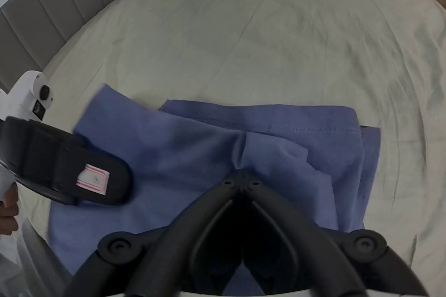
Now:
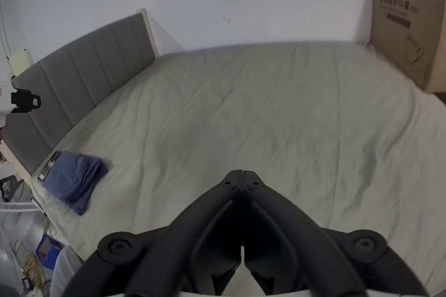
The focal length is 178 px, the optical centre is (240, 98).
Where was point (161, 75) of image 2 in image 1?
out of view
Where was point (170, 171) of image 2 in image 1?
[137, 70]
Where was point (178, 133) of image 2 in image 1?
[152, 27]
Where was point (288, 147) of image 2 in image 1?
[319, 21]
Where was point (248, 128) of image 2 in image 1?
[254, 5]
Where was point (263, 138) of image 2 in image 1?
[279, 12]
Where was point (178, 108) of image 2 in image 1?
[156, 7]
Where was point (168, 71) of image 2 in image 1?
out of view
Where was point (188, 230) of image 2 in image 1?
on the gripper
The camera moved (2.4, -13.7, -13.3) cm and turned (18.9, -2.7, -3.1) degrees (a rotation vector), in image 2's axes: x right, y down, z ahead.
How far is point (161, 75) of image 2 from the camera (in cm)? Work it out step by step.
Match in image 1: out of view, so can't triangulate
Estimated depth ~ 87.0 cm
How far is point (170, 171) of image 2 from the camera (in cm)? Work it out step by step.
Match in image 1: (137, 70)
Lens distortion: too large to triangulate
Estimated depth ~ 36.4 cm
